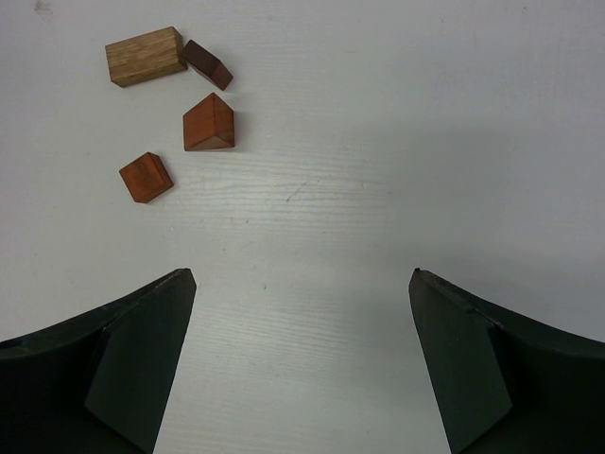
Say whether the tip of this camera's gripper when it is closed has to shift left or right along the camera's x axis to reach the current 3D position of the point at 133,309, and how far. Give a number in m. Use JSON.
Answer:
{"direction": "left", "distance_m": 0.045}

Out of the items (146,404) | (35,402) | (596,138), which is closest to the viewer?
(35,402)

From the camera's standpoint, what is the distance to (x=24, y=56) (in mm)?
316

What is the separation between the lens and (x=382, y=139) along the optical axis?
0.272 m

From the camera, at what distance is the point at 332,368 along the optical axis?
0.275 metres

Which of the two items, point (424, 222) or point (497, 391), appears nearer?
point (497, 391)

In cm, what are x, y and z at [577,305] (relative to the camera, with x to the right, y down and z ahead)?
(19.0, 5.5, 25.1)

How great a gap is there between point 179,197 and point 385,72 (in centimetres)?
18.3

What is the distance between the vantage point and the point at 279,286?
281 millimetres

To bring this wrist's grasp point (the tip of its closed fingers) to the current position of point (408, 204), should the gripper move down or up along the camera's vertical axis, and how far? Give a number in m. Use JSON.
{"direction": "up", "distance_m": 0.036}

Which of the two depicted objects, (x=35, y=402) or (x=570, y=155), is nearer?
(x=35, y=402)

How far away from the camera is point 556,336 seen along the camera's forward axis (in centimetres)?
7.8

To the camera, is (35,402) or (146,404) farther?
(146,404)

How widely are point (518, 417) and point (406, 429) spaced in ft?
0.742

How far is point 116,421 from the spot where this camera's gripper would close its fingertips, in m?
0.079

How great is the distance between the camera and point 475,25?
263mm

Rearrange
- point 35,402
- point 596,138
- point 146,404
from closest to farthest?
point 35,402 → point 146,404 → point 596,138

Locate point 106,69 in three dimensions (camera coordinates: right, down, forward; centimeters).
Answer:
(-15.9, -12.9, 30.5)

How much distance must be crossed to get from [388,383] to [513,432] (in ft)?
0.685

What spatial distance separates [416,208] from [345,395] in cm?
14.7

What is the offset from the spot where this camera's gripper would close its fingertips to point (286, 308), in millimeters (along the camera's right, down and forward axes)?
(-9, 42, 131)

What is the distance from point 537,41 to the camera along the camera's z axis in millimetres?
257

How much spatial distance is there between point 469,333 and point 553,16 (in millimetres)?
271

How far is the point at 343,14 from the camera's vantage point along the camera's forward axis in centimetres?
27.7

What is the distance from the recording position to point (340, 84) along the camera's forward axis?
0.907ft

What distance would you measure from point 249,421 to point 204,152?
0.210 metres

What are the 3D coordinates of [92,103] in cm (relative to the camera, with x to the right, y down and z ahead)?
(-17.2, -10.1, 30.6)
